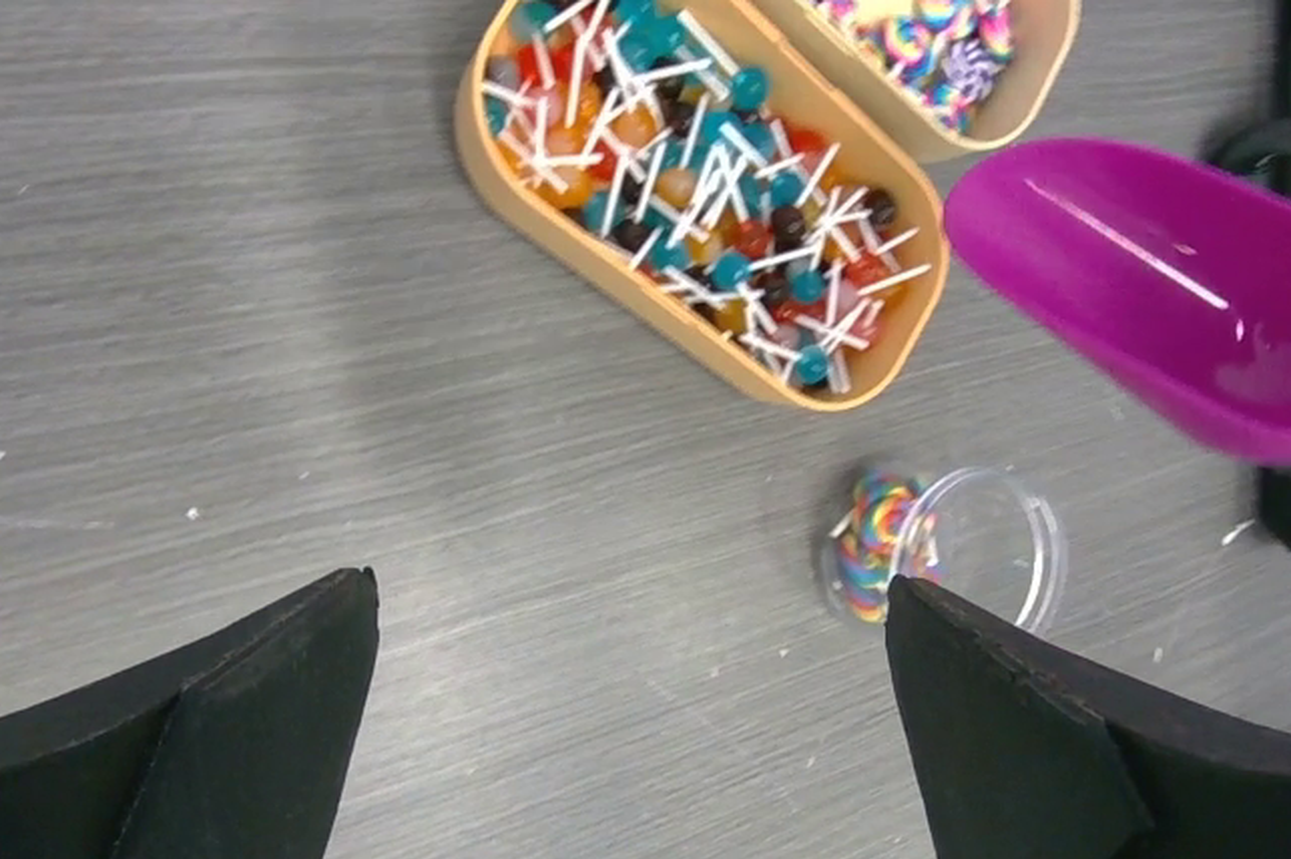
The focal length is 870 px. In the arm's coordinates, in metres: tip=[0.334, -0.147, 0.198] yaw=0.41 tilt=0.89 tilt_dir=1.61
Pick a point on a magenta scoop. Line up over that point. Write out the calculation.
Magenta scoop: at (1285, 332)
Spot straight below the gripper: (429, 506)
Gap right in the image ~ 0.176 m
Gap up in the image ~ 0.053 m
Image right, in the arm's axes = (cos(yaw), sin(yaw)) = (cos(0.41), sin(0.41)) = (0.917, 0.399)
Image up, in the arm's axes = (-sin(yaw), cos(yaw)) = (-0.399, 0.917)
Move = gap right * image right + gap up * image up = 0.176 * (0.917, 0.399) + 0.053 * (-0.399, 0.917) = (0.140, 0.119) m
New position = tip + move = (0.334, -0.147) + (0.140, 0.119) = (0.474, -0.028) m
Length of the move = sqrt(0.140**2 + 0.119**2) = 0.184 m
Lined up already (within 0.02 m)? 0.184 >= 0.02, so no
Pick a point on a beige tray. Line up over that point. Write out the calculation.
Beige tray: at (806, 99)
Spot straight below the gripper: (429, 506)
Gap right in the image ~ 0.132 m
Gap up in the image ~ 0.151 m
Image right, in the arm's axes = (cos(yaw), sin(yaw)) = (cos(0.41), sin(0.41)) = (0.917, 0.399)
Image up, in the arm's axes = (-sin(yaw), cos(yaw)) = (-0.399, 0.917)
Move = gap right * image right + gap up * image up = 0.132 * (0.917, 0.399) + 0.151 * (-0.399, 0.917) = (0.061, 0.191) m
New position = tip + move = (0.334, -0.147) + (0.061, 0.191) = (0.395, 0.044) m
Length of the move = sqrt(0.061**2 + 0.191**2) = 0.201 m
Lined up already (within 0.02 m)? 0.201 >= 0.02, so no
